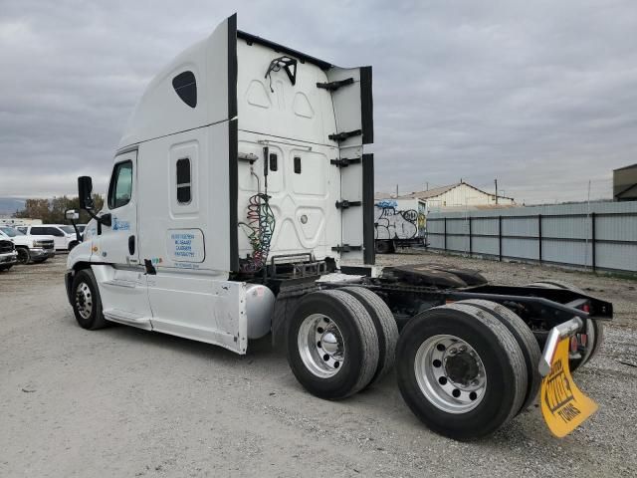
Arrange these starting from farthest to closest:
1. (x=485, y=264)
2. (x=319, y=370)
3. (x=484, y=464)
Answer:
(x=485, y=264), (x=319, y=370), (x=484, y=464)

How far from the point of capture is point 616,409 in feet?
14.6

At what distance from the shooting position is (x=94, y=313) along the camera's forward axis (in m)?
7.93

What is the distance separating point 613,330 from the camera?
770 centimetres

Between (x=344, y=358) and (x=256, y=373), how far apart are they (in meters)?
1.45

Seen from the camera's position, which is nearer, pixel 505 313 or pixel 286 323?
pixel 505 313

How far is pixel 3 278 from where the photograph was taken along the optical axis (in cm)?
1767

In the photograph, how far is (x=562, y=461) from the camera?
11.6ft

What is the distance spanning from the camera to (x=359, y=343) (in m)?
4.47

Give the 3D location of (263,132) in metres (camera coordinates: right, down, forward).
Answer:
(-0.67, -1.28, 6.17)

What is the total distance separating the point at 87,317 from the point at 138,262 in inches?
71.2

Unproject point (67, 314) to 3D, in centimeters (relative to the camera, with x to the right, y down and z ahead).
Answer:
(-478, 143, 972)

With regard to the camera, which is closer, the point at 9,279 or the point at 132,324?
the point at 132,324

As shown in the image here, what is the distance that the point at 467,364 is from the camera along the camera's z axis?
3934mm

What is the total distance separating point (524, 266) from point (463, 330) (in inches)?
670

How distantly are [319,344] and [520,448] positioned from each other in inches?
80.0

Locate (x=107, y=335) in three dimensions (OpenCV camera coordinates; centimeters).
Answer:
(-319, 146, 775)

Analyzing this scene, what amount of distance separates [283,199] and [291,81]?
153 centimetres

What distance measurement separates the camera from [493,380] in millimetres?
3613

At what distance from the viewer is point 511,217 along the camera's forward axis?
21750 millimetres

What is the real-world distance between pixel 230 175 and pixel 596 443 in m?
4.10

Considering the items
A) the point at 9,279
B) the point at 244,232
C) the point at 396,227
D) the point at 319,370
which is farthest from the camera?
the point at 396,227
